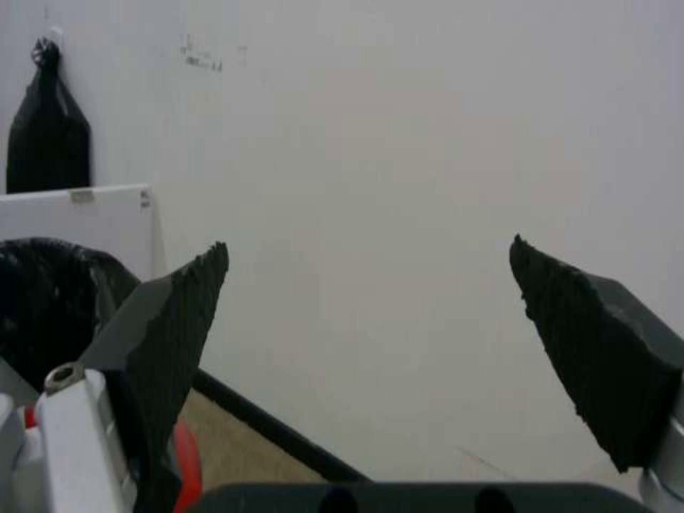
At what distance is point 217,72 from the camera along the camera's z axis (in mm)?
777

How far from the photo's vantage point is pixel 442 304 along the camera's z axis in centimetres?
64.2

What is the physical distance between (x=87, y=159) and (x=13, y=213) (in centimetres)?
40.6

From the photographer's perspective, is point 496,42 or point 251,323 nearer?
point 496,42

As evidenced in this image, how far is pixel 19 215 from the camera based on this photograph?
2.165 ft

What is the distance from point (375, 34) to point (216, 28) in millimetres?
374

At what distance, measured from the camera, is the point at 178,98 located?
83.8 centimetres

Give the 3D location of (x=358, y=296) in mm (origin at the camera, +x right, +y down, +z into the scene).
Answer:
(33, 57, 715)

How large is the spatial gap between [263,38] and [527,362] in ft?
2.259

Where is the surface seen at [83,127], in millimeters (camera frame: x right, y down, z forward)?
(-736, -285, 980)

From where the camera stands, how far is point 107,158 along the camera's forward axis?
38.78 inches

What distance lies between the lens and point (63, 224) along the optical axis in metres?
0.731

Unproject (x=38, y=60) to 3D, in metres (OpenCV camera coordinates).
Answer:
(-0.853, -0.421, 0.970)

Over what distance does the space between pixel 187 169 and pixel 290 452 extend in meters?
0.585

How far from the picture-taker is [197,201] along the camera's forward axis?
33.99 inches

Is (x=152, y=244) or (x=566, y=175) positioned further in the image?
(x=152, y=244)

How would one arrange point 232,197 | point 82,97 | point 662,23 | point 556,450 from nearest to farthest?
point 662,23 < point 556,450 < point 232,197 < point 82,97

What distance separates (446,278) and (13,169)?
4.223 feet

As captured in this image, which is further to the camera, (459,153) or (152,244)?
(152,244)

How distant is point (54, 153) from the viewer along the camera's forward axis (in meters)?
1.006

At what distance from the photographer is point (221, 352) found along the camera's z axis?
914 mm

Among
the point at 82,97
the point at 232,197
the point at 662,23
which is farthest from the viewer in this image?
the point at 82,97

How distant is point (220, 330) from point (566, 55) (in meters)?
0.841
